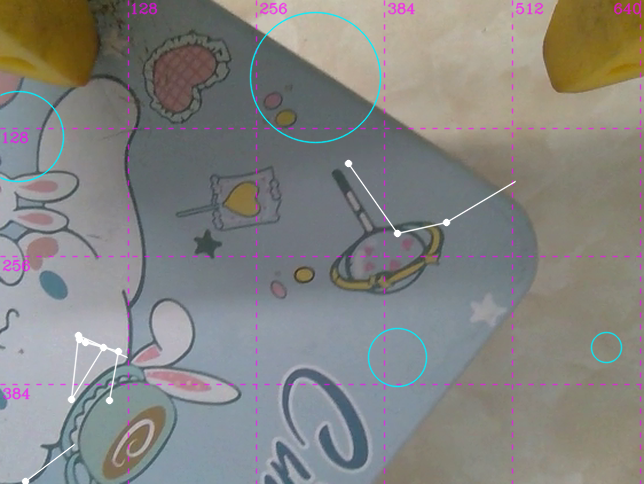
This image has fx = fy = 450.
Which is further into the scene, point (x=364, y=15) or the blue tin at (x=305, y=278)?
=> Point (x=364, y=15).
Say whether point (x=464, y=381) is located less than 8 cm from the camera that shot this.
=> No.
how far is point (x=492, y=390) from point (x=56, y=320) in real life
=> 13.7 cm.
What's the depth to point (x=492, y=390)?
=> 15.9 cm.
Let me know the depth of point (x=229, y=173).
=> 9.0 cm.
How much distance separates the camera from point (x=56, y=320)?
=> 10.2 cm.
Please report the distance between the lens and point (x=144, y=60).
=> 9.0 cm.
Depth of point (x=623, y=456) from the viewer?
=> 15.3 cm.
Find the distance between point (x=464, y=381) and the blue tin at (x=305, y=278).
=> 10.0 cm.
